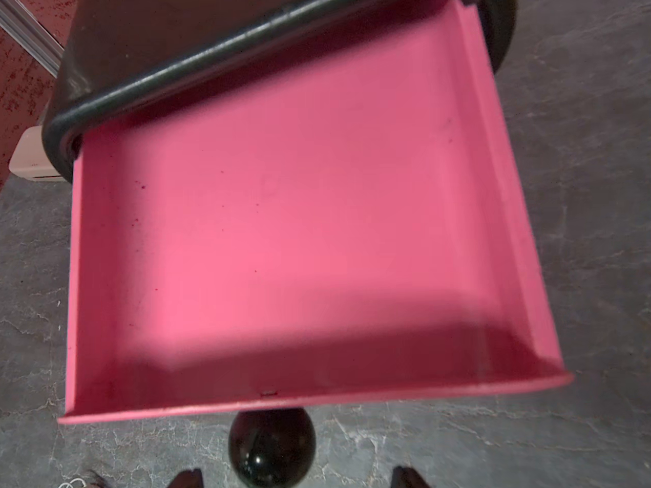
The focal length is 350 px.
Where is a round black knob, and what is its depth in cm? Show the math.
Pixel: (272, 438)
Opposite edges: (229, 454), (314, 448)
Span in the image = √((314 − 229)² + (454 − 448)²) = 85 px
True span ≈ 2.8 cm
Distance = focal length × true span ÷ span in the image = 350 × 2.8 ÷ 85 = 11.5 cm
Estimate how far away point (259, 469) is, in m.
0.110
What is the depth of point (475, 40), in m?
0.107
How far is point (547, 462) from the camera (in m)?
0.195
